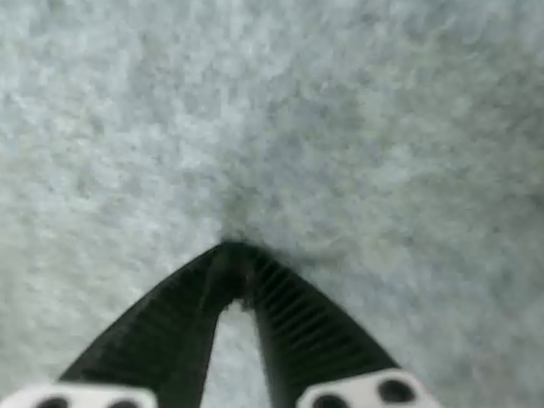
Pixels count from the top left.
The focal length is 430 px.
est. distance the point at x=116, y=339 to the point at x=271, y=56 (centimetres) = 7
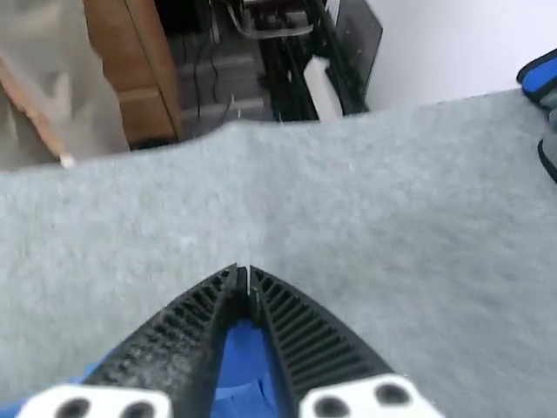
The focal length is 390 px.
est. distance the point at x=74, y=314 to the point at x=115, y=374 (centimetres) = 28
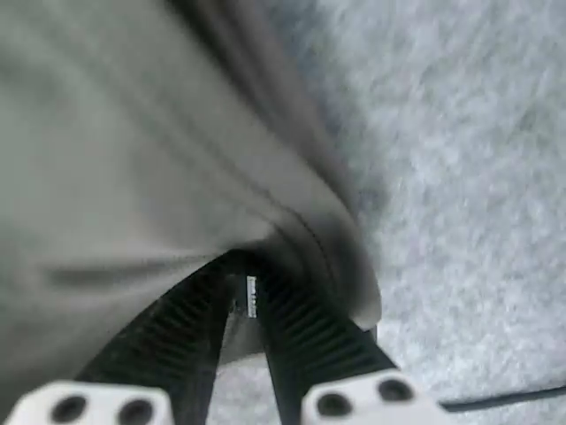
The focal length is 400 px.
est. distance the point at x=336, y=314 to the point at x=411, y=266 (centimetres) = 5
